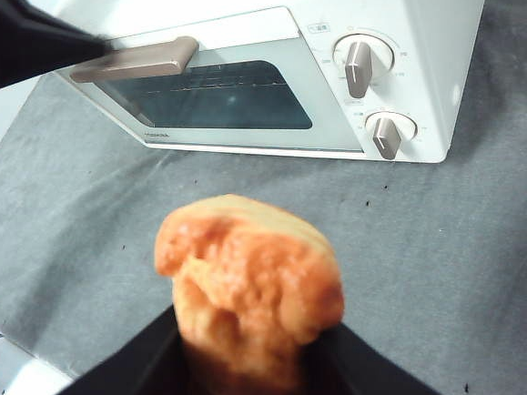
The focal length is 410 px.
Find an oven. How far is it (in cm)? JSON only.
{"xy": [427, 44], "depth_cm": 24.3}
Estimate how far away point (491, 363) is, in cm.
27.9
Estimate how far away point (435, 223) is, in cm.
33.8
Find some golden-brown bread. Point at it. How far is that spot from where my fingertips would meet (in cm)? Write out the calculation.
Where the fingertips would meet: pixel (246, 304), depth ≈ 12.3 cm
Golden-brown bread: pixel (249, 290), depth ≈ 8.4 cm
Ahead = object depth − fingertip depth = 8.4 − 12.3 = -3.9 cm
Right of the fingertips ≈ 0.0 cm
Down from the fingertips ≈ -1.2 cm
Straight-line distance = √(ahead² + right² + down²) = √((-3.9)² + 0.0² + (-1.2)²) = 4.1 cm
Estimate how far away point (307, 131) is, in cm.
36.6
